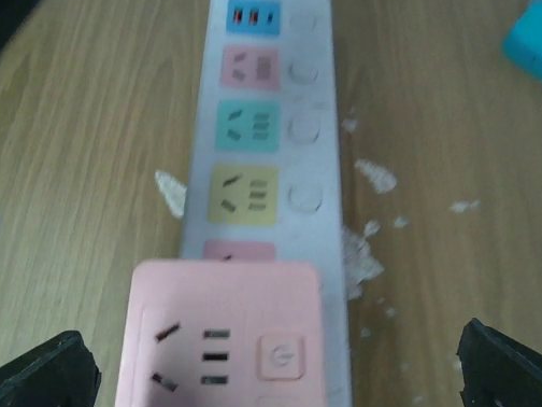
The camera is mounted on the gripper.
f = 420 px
Input: I'd like to know which is nearer the camera: the surface at column 491, row 165 or the surface at column 299, row 224.
Output: the surface at column 299, row 224
Input: What's the z-distance of the surface at column 222, row 97 from the camera? Report lengths in inches.
Output: 9.3 in
Input: What is the distance between the camera and the surface at column 214, row 16? Report lengths in inches.
Output: 10.3 in
Input: Depth reading at the surface at column 330, row 57? Report lengths in inches.
Output: 9.9 in
Input: How far are the surface at column 299, row 224 and the surface at column 491, row 165 from each other? Report lengths in inches.
Output: 5.7 in
Input: The surface at column 17, row 368 is how far from the camera? Report lengths in inches.
Output: 3.0 in
